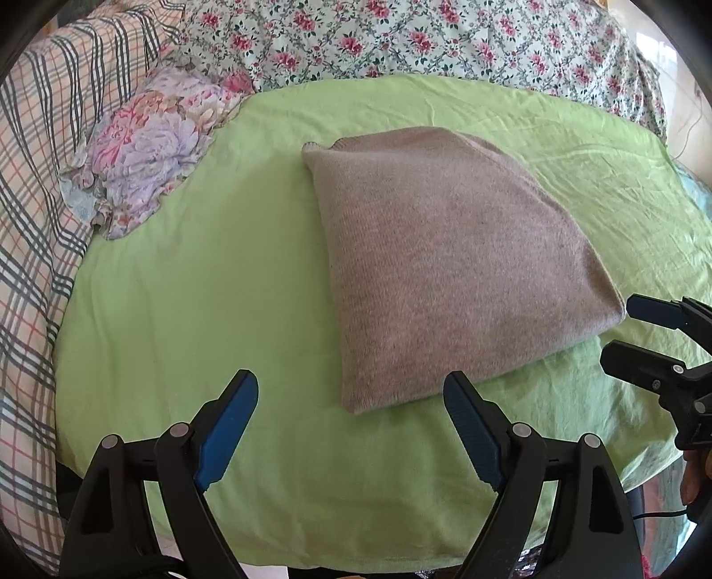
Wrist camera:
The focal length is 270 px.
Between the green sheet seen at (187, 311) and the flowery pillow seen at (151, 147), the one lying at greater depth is the flowery pillow.
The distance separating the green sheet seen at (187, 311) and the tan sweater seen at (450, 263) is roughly 23 centimetres.
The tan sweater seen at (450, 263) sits 16 centimetres from the camera.
